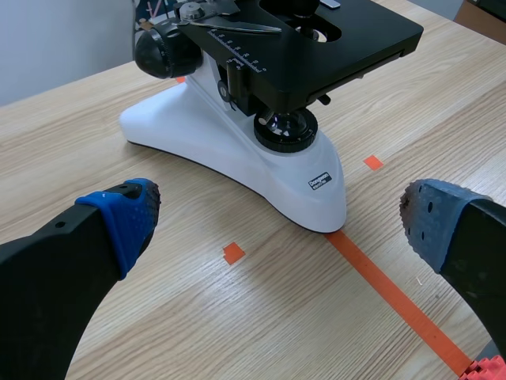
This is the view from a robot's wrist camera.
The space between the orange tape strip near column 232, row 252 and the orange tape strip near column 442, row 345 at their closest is 8.9 cm.
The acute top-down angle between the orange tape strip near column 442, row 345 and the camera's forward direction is 37 deg.
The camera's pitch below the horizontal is 53 deg.
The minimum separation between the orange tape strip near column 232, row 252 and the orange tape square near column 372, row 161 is 19.6 cm.
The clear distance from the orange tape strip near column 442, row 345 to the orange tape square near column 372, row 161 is 10.8 cm.
